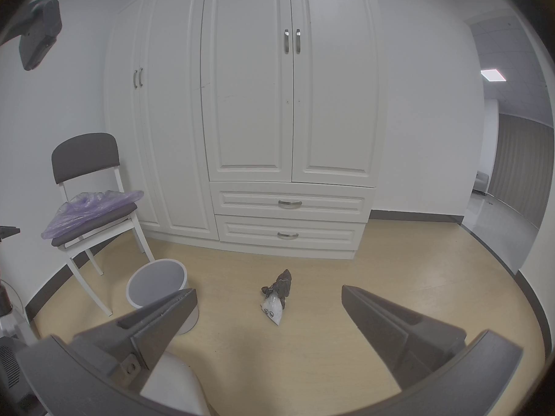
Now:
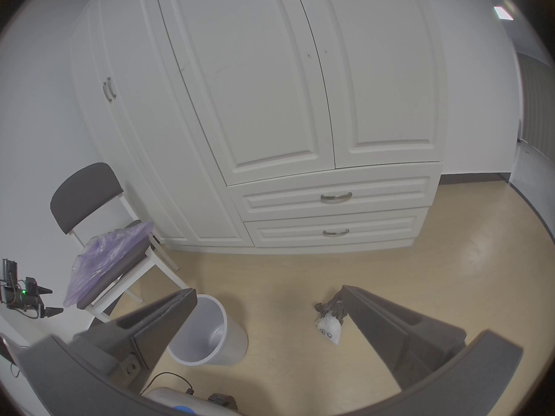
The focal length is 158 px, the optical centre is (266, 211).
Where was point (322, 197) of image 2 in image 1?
[279, 202]
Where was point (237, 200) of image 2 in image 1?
[214, 194]
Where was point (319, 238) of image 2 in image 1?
[274, 239]
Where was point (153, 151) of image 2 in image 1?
[158, 139]
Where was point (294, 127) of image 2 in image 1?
[267, 147]
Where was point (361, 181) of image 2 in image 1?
[309, 194]
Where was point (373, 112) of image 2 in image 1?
[323, 146]
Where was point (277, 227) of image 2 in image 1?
[241, 224]
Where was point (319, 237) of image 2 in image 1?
[274, 238]
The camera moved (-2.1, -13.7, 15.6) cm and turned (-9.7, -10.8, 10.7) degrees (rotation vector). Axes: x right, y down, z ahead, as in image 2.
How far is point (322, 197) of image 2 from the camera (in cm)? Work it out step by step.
Match in image 1: (279, 202)
Lens distortion: small
With the camera's turn undone = (279, 202) rotated by (9.7, 10.8, -10.7) degrees = (306, 169)
Parallax in y = 169 - 197 = -28 px
Pixels from centre = 169 - 211 = -42 px
Depth = (focal length · move down - pixels from centre · move ahead) / parallax = (158 · (-13.7) - (-42) · 15.6) / (-28) = (-2164.6 - (-655.2)) / (-28) = -1509.4 / (-28) = 53.9 cm
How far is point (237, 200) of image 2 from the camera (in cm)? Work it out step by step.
Match in image 1: (214, 194)
Lens distortion: small
With the camera's turn undone = (214, 194) rotated by (9.7, 10.8, -10.7) degrees = (240, 175)
Parallax in y = 175 - 200 = -25 px
Pixels from centre = 175 - 211 = -36 px
Depth = (focal length · move down - pixels from centre · move ahead) / parallax = (158 · (-13.7) - (-36) · 15.6) / (-25) = (-2164.6 - (-561.6)) / (-25) = -1603 / (-25) = 64.1 cm
